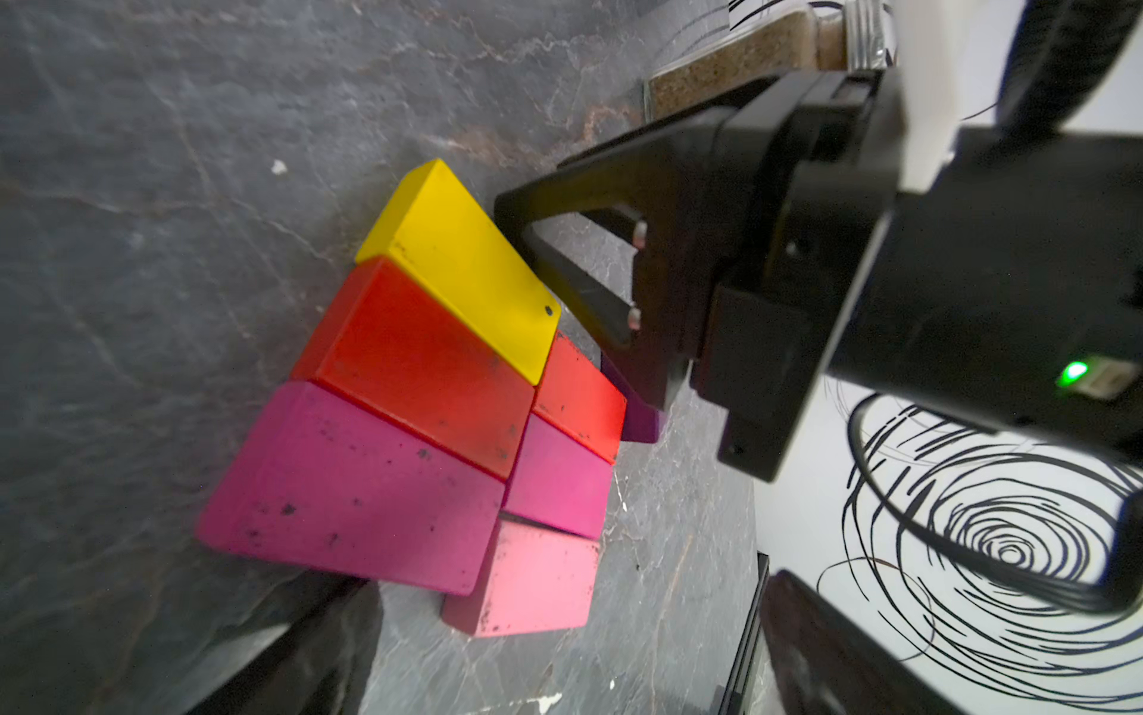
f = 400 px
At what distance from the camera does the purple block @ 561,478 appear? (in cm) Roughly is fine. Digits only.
14
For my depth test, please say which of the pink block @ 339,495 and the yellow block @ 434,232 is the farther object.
yellow block
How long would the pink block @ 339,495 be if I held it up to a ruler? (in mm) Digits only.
59
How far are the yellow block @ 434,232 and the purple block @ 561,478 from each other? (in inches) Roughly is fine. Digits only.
3
